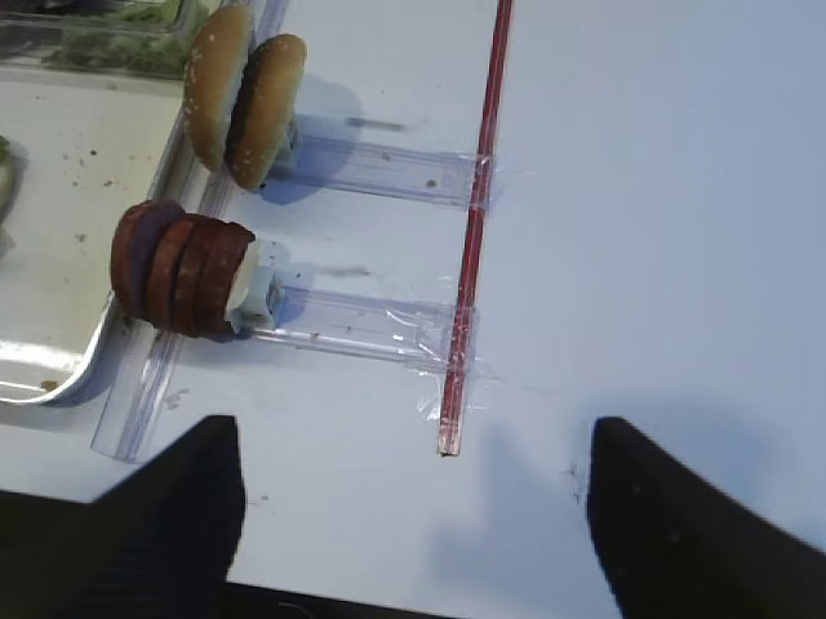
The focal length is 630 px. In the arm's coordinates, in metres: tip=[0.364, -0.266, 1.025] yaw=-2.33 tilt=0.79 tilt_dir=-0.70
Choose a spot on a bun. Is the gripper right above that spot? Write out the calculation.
Bun: at (220, 50)
Where the gripper would land: (435, 527)
Gap right in the picture ~ -0.105 m
Gap up in the picture ~ 0.218 m
Picture right, in the arm's axes = (cos(yaw), sin(yaw)) = (cos(-2.33), sin(-2.33)) = (-0.688, -0.725)
Picture up, in the arm's axes = (-sin(yaw), cos(yaw)) = (0.725, -0.688)
Move = gap right * picture right + gap up * picture up = -0.105 * (-0.688, -0.725) + 0.218 * (0.725, -0.688) = (0.230, -0.074) m
New position = tip + move = (0.364, -0.266) + (0.230, -0.074) = (0.594, -0.340) m
Length of the move = sqrt(0.230**2 + (-0.074)**2) = 0.242 m
Lined up (within 0.02 m)? 0.242 >= 0.02, so no
